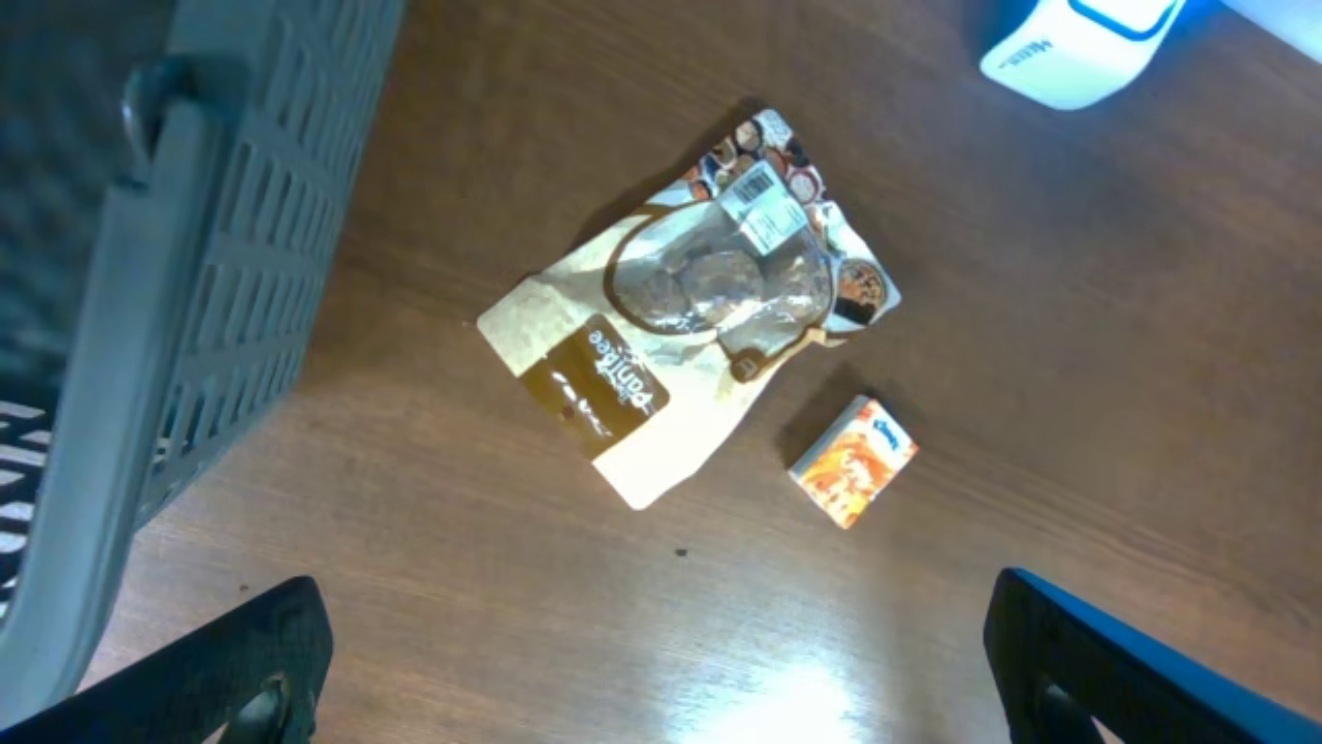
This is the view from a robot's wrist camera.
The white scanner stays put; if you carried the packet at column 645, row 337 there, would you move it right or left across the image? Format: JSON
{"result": "right"}
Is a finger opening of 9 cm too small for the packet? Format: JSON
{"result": true}
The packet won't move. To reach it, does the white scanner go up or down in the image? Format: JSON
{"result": "down"}
